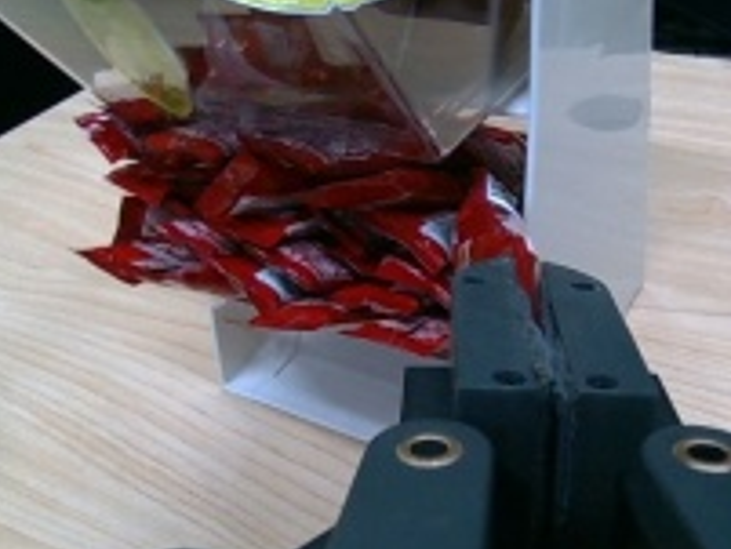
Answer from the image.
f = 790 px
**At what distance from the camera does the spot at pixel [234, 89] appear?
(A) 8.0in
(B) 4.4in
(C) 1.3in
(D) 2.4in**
(A) 8.0in

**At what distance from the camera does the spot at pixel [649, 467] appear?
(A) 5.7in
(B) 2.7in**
(B) 2.7in

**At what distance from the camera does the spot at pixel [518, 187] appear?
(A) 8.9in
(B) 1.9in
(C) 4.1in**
(A) 8.9in

